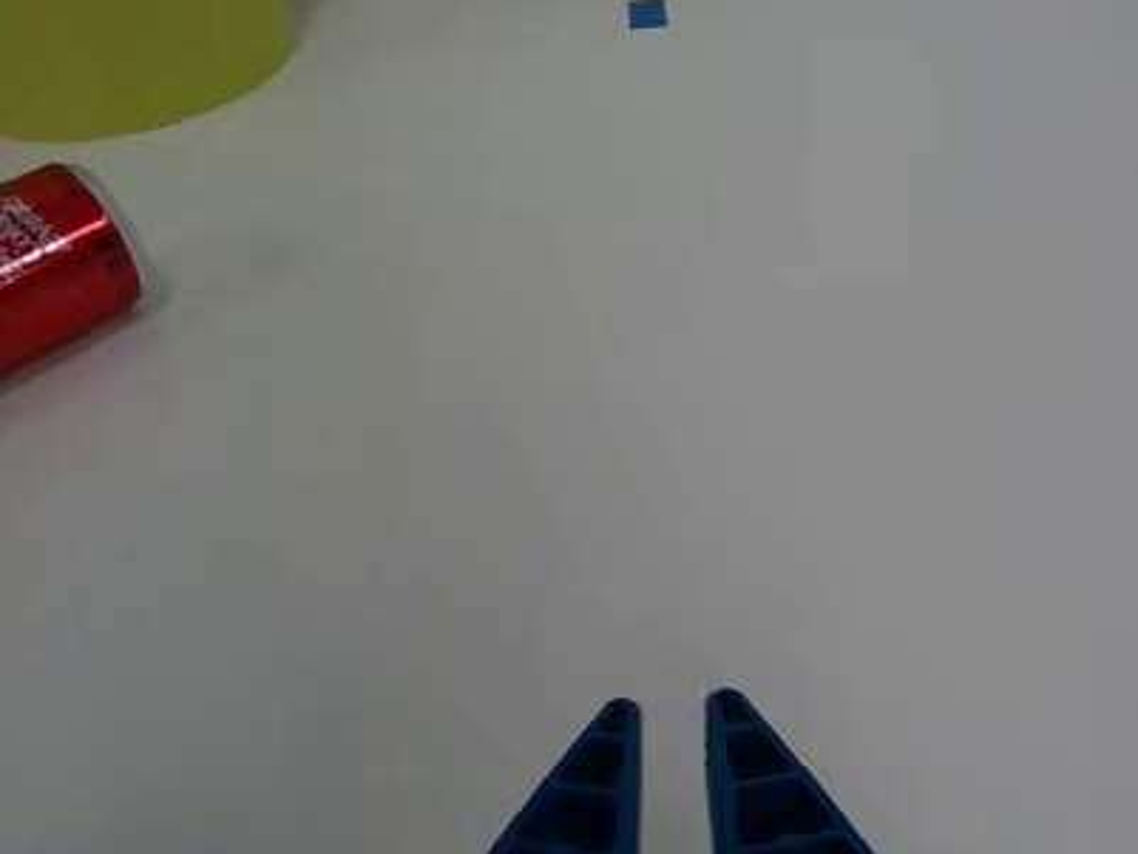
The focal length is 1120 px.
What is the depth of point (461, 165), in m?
0.45
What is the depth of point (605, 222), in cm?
40.7
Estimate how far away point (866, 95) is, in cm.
47.2
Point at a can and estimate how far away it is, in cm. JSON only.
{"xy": [52, 268], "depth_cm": 34.8}
